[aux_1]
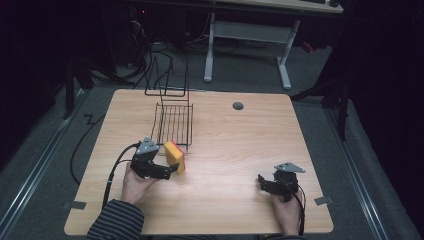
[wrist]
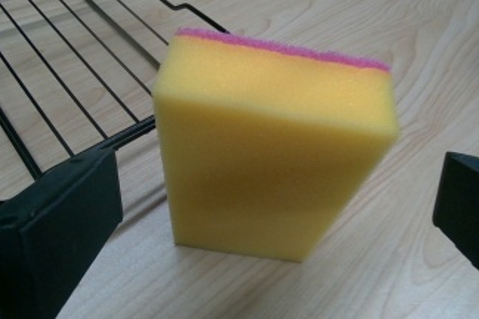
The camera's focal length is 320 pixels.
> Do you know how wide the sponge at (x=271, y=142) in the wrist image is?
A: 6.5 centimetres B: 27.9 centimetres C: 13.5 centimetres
A: 6.5 centimetres
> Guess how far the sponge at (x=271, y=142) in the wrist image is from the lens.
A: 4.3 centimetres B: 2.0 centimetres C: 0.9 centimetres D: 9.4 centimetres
D: 9.4 centimetres
